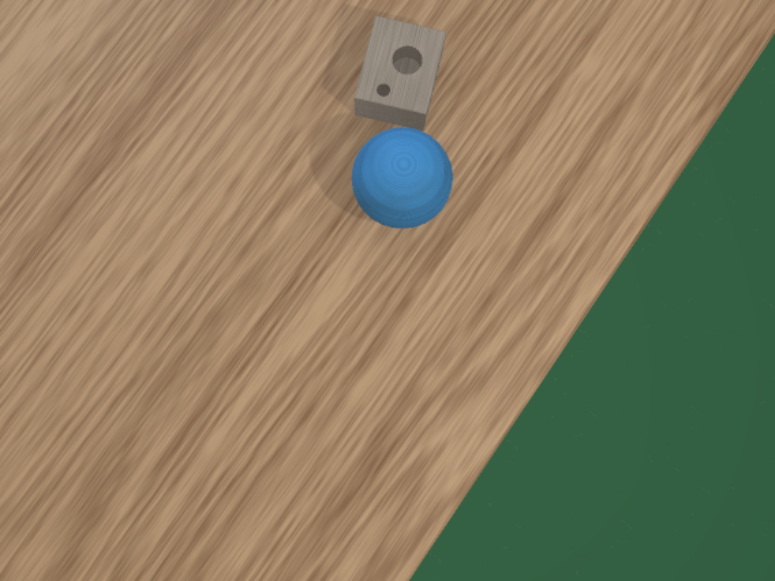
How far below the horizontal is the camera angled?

80°.

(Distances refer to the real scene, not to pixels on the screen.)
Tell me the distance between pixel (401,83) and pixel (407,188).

86 mm.

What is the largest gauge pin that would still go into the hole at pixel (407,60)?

21 mm.

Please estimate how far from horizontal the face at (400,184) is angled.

23°.

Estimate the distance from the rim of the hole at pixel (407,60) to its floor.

21 mm.

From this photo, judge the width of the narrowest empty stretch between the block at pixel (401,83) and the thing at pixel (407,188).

13 mm.

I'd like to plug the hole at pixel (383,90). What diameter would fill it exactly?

9 mm.

